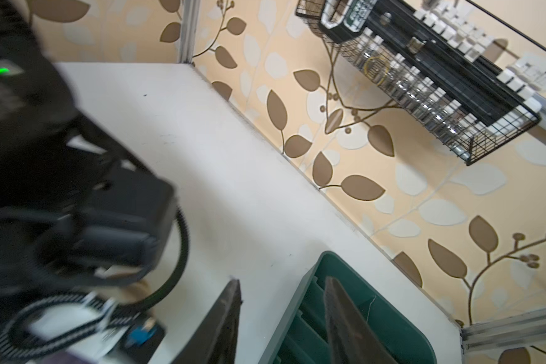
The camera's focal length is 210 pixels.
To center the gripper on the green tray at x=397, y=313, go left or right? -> Right.
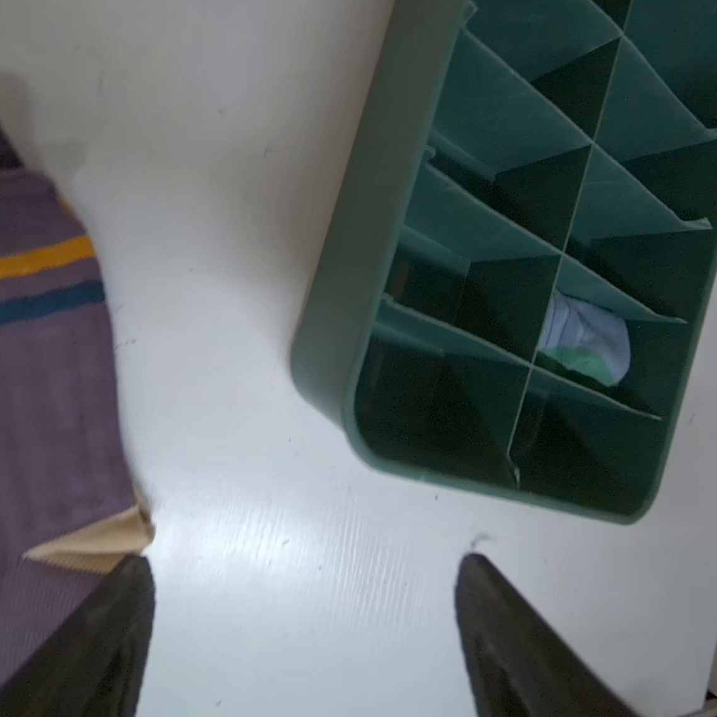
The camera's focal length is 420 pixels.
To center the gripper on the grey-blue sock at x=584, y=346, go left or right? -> Right.
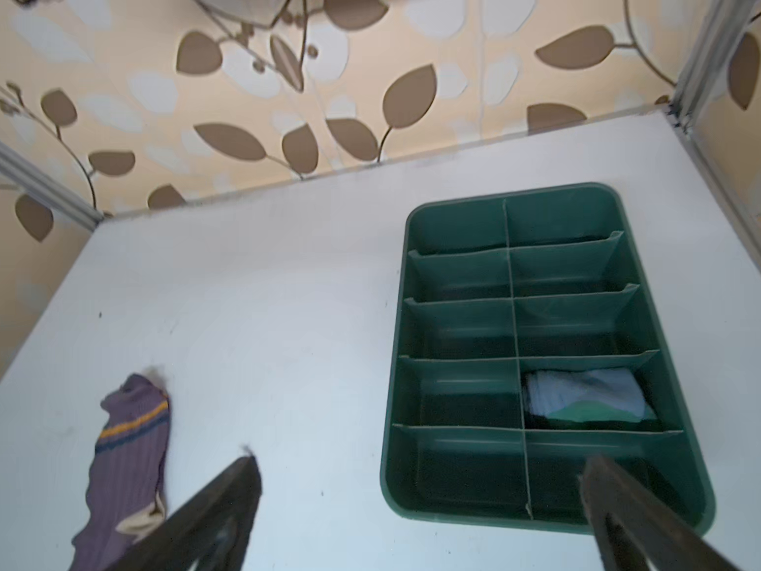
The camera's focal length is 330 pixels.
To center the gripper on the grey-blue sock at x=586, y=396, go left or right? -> Right.
